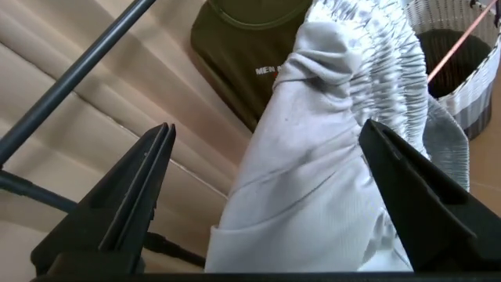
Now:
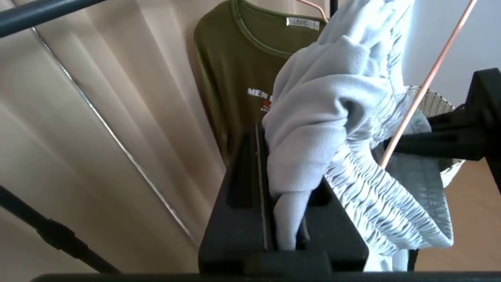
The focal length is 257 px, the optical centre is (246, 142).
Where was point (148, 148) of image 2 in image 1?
[194, 155]
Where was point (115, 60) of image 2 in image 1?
[140, 93]
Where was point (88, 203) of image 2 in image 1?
[167, 217]
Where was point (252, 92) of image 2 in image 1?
[260, 71]
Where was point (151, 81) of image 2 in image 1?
[174, 98]
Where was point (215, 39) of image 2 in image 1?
[210, 40]
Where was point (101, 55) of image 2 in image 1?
[128, 93]
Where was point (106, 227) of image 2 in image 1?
[188, 233]
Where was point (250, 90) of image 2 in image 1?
[257, 70]
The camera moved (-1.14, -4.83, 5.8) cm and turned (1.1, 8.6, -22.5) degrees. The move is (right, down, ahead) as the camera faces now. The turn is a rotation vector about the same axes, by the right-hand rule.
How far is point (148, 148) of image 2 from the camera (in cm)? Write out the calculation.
Match in image 1: (194, 155)
Lens distortion: small
Corrected for the turn = (194, 155) rotated by (-1.1, -8.6, 22.5) degrees = (151, 131)
Shift in y = 131 - 148 = -17 px
Pixels from centre = 131 - 142 = -11 px
Depth = (focal length * move down - pixels from centre * move ahead) / shift = (257 * (-4.83) - (-11) * 5.8) / (-17) = (-1241.31 - (-63.8)) / (-17) = -1177.51 / (-17) = 69.3 cm
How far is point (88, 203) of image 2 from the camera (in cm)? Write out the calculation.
Match in image 1: (167, 217)
Lens distortion: small
Corrected for the turn = (167, 217) rotated by (-1.1, -8.6, 22.5) degrees = (97, 181)
Shift in y = 181 - 203 = -22 px
Pixels from centre = 181 - 142 = 39 px
Depth = (focal length * move down - pixels from centre * move ahead) / shift = (257 * (-4.83) - 39 * 5.8) / (-22) = (-1241.31 - 226.2) / (-22) = -1467.51 / (-22) = 66.7 cm
